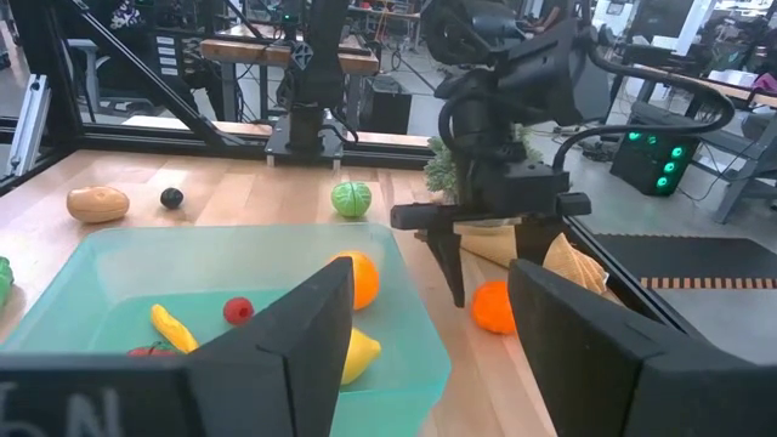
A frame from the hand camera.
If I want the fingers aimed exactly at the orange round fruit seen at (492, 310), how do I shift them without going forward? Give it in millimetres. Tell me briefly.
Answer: Slide 84 millimetres to the right and 150 millimetres down.
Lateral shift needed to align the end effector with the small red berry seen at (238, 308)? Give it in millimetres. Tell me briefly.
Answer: Just about 138 millimetres to the left.
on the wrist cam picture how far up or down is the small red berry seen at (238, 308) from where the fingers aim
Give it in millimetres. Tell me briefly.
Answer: Moving 136 millimetres down aligns it.
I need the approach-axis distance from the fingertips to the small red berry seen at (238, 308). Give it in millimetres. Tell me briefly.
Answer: 187 millimetres or so.
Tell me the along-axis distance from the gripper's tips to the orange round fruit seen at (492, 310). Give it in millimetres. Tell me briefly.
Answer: 207 millimetres in the pointing direction.
